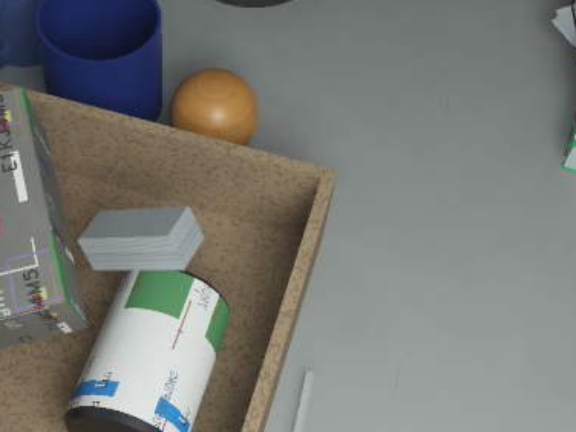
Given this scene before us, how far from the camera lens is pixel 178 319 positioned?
0.594 meters

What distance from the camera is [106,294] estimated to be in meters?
0.682

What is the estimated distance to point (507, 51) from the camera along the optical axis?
2.839ft

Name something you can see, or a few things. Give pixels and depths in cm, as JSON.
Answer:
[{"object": "ball", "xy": [215, 106], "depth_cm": 71.5}, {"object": "can", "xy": [149, 369], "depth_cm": 57.0}]

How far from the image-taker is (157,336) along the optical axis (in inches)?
22.96

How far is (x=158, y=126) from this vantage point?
26.82 inches

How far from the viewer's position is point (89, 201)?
72.7cm
